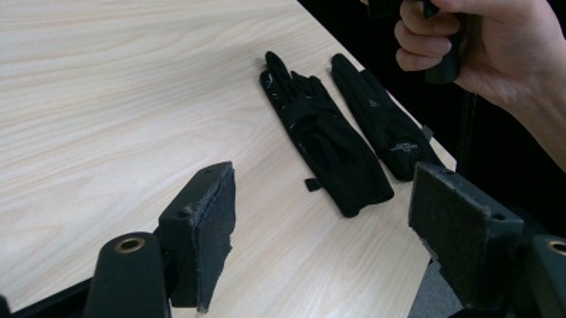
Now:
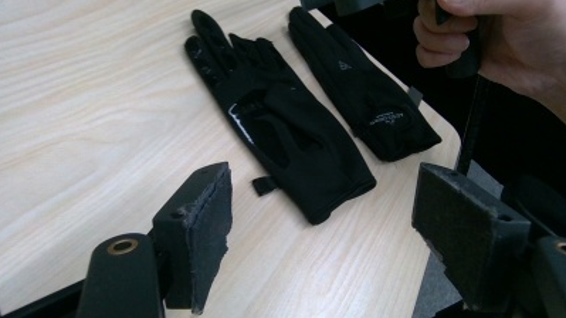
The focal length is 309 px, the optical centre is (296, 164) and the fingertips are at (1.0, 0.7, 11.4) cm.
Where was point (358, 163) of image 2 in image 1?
[381, 178]
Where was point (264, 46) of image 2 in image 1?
[315, 82]
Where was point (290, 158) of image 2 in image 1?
[332, 167]
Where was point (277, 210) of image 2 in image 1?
[322, 203]
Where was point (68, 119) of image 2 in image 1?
[187, 121]
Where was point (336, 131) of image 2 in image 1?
[366, 152]
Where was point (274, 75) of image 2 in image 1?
[322, 105]
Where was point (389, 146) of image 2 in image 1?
[405, 169]
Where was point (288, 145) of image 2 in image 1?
[331, 157]
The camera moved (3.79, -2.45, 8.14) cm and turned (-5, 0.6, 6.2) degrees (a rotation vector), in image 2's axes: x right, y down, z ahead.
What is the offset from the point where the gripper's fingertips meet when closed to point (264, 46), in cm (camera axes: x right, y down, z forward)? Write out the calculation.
In image 1: (315, 82)
Lens distortion: small
Without the rotation = (315, 82) rotated by (5, -0.6, -6.2) degrees = (302, 51)
Shift in x = 302 - 264 = 38 px
Pixels from centre = 302 - 296 = 6 px
Depth = (focal length * move right - pixels from centre * move ahead) / shift = (309 * 3.79 - 6 * 8.14) / 38 = (1171.11 - 48.84) / 38 = 1122.27 / 38 = 29.5 cm
Right of the camera = (x - centre x) * depth / focal length = (264 - 296) * 29.5 / 309 = -3.1 cm
Down from the camera = (y - centre y) * depth / focal length = (46 - 164) * 29.5 / 309 = -11.3 cm
From the fingertips = (right, down, depth) - fingertips = (-3.1, -11.3, 29.5) - (1.0, 0.7, 11.4) = (-4.1, -12.0, 18.1) cm
Between the fingers? no
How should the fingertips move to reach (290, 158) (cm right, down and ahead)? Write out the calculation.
In image 1: (332, 167)
Lens distortion: small
Without the rotation = (332, 167) rotated by (5, -0.6, -6.2) degrees = (328, 136)
Shift in x = 328 - 290 = 38 px
Pixels from centre = 328 - 296 = 32 px
Depth = (focal length * move right - pixels from centre * move ahead) / shift = (309 * 3.79 - 32 * 8.14) / 38 = (1171.11 - 260.48) / 38 = 910.63 / 38 = 24.0 cm
Right of the camera = (x - centre x) * depth / focal length = (290 - 296) * 24.0 / 309 = -0.5 cm
Down from the camera = (y - centre y) * depth / focal length = (158 - 164) * 24.0 / 309 = -0.5 cm
From the fingertips = (right, down, depth) - fingertips = (-0.5, -0.5, 24.0) - (1.0, 0.7, 11.4) = (-1.5, -1.2, 12.6) cm
Between the fingers? no
